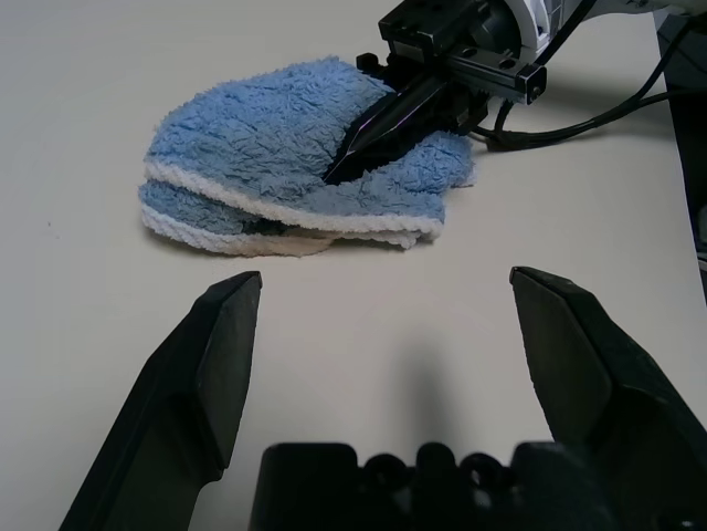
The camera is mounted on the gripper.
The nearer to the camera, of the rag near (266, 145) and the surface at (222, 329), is the surface at (222, 329).
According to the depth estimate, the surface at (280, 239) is 21.9 centimetres from the camera.
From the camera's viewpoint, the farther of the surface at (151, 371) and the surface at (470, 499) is the surface at (151, 371).
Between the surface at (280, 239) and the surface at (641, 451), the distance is 17.4 centimetres.
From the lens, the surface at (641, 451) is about 7.6 centimetres away.
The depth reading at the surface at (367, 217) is 21.2 centimetres.
